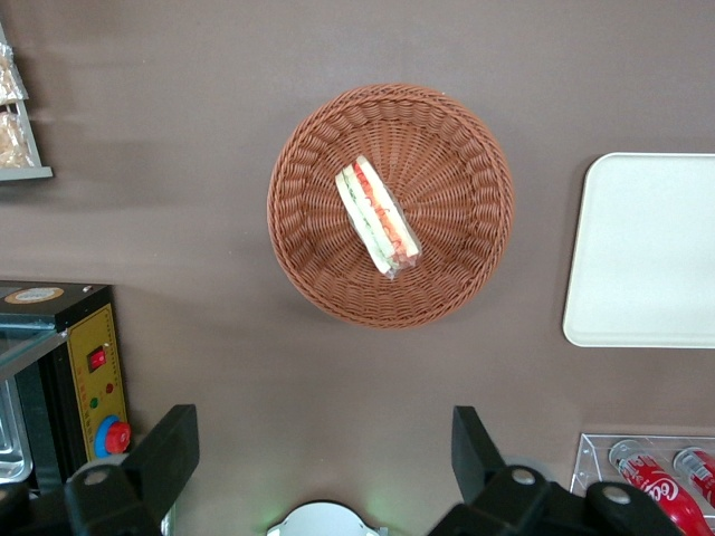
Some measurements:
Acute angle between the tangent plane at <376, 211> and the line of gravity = 45°
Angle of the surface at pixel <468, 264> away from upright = 33°
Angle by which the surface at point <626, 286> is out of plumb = 90°
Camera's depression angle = 74°
